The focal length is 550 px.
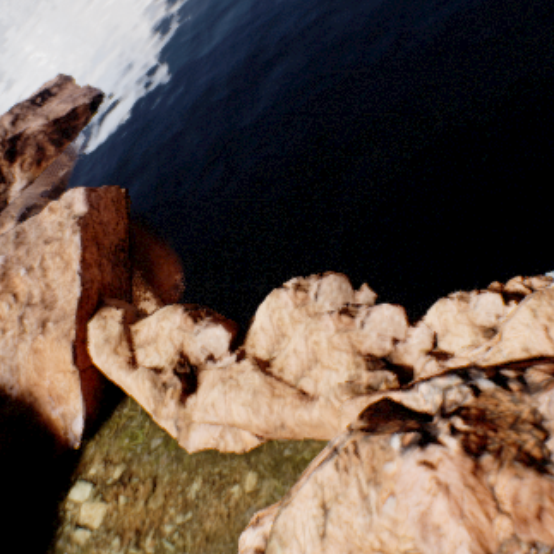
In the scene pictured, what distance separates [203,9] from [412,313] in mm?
61122

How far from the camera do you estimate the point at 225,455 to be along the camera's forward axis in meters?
32.9

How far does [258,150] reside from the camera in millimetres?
50089

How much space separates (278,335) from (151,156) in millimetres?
33091

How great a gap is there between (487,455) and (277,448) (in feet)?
48.0

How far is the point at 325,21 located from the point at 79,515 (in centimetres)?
4925

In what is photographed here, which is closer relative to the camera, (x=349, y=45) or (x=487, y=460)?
(x=487, y=460)

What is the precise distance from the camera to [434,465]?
1937 centimetres

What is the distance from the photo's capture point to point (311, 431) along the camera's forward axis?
30.1 metres

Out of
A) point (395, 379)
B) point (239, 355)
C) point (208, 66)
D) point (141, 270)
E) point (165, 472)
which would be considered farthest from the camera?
point (208, 66)

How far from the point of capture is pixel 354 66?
160 ft

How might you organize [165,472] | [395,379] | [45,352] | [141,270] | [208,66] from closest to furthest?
1. [395,379]
2. [165,472]
3. [45,352]
4. [141,270]
5. [208,66]

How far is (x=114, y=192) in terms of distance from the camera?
50.6 metres

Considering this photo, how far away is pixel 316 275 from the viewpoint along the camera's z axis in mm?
37713

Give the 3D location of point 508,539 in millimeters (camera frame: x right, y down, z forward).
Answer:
(6799, 7653, 17913)

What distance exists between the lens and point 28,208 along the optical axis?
7202 centimetres

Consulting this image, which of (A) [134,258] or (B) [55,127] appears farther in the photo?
(B) [55,127]

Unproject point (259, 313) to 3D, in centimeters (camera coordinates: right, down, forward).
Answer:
(-129, 223, 3764)

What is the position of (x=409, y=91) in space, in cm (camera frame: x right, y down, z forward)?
(1041, -1491, 4302)

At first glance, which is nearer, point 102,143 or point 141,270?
point 141,270

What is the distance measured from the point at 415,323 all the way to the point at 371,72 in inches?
1002

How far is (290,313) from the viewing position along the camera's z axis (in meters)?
36.3

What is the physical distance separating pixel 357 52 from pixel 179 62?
30.1 m
